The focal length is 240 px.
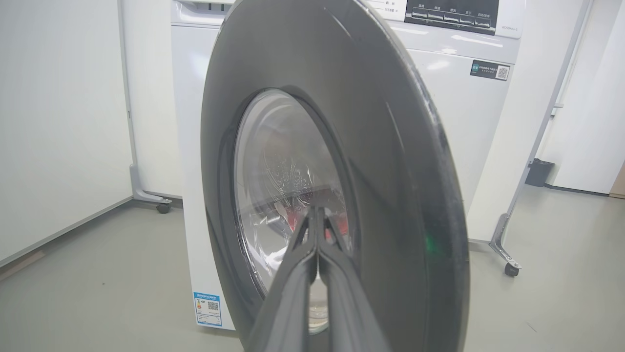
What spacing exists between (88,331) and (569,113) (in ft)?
10.984

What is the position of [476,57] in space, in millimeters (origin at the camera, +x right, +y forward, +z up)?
(256, 370, 206)

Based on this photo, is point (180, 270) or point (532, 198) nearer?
point (180, 270)

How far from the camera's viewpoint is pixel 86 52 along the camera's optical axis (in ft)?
2.374

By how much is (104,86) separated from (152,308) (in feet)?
2.533

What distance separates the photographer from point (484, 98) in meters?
0.389

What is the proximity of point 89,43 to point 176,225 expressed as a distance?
69.1 cm

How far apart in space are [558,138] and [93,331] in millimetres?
3304

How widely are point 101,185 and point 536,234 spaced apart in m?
2.122

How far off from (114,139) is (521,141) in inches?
61.34

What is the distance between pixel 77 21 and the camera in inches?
26.47

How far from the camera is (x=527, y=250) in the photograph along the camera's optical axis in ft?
3.726

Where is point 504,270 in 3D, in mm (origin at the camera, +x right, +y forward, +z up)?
(776, 958, -339)

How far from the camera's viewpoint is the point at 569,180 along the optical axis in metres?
2.158

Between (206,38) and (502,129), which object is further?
(502,129)

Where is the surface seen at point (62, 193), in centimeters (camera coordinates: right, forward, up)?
(-83.3, 74.7, -2.1)

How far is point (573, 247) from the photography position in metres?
1.203

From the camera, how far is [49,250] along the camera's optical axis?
0.734m

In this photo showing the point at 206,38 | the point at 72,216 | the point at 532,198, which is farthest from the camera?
the point at 532,198

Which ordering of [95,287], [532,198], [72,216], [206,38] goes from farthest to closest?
1. [532,198]
2. [72,216]
3. [95,287]
4. [206,38]

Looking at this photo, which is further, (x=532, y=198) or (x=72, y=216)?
(x=532, y=198)

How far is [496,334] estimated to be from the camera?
0.653m

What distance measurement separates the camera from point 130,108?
36.45 inches
